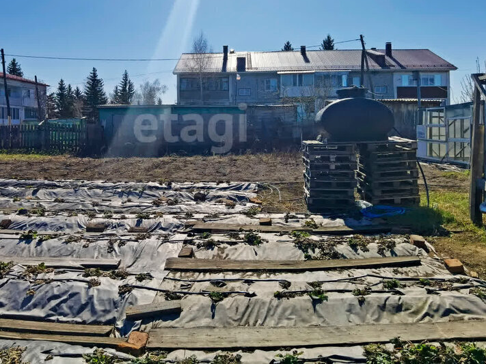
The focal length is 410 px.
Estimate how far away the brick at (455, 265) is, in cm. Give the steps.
Edge pixels: (444, 265), (464, 265)
Actual span ≈ 21.3 cm
Apparent span = 464 − 444 = 20 px
Depth = focal length × actual span / apparent span = 410 × 21.3 / 20 = 436.6 cm
